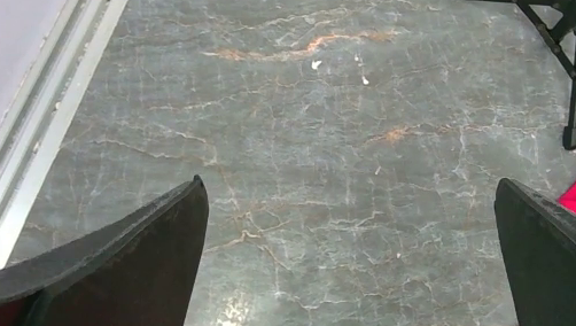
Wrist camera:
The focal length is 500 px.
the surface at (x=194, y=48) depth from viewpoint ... 0.458 m
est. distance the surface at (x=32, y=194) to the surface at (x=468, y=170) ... 0.357 m
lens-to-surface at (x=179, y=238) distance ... 0.130 m
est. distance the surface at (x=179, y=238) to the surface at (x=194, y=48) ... 0.355 m
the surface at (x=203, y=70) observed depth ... 0.452 m
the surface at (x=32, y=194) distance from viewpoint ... 0.422 m
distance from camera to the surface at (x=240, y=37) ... 0.461 m
